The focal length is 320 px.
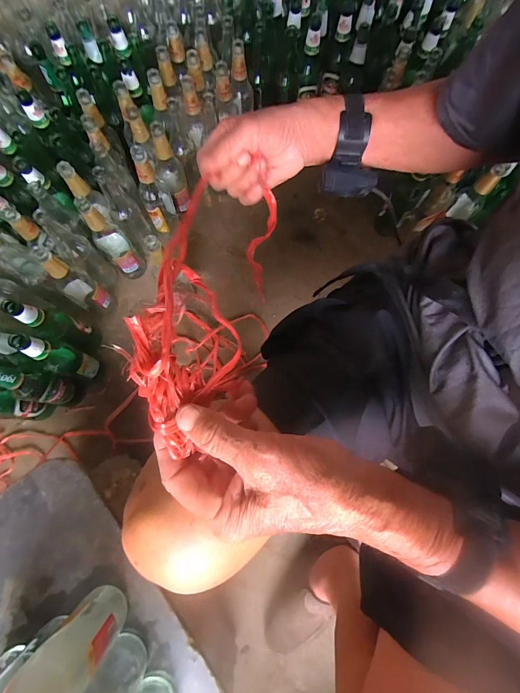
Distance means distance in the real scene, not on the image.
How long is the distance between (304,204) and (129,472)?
0.819 m

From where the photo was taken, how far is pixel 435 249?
1.115 ft

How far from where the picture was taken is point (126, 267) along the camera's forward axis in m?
0.783

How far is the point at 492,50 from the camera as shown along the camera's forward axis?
0.254 meters

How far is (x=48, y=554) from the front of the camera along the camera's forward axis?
0.486 meters

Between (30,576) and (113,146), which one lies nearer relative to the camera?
(30,576)

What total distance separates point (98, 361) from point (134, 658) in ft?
1.827

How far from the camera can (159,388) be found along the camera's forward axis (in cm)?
21.3

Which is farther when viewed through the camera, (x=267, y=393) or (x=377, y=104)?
(x=377, y=104)

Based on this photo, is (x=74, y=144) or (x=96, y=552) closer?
(x=96, y=552)

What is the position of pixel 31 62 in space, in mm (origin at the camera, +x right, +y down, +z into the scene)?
(-605, -752, 835)

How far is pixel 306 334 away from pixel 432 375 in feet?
0.421

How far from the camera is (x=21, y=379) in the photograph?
58.9cm

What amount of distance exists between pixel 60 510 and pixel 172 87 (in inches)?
36.65

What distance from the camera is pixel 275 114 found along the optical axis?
34.1 cm

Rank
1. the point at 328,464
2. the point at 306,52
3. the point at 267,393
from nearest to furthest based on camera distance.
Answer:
the point at 328,464 < the point at 267,393 < the point at 306,52

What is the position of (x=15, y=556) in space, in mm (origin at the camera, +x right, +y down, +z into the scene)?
(-376, 323, 485)

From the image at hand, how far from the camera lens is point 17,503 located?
0.490m

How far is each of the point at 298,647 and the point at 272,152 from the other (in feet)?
2.831

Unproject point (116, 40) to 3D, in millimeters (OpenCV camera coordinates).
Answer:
(-338, -722, 744)

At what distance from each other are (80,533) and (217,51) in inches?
46.54

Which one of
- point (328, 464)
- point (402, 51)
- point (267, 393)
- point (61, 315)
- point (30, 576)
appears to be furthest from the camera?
point (402, 51)

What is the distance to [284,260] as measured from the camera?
2.811 feet
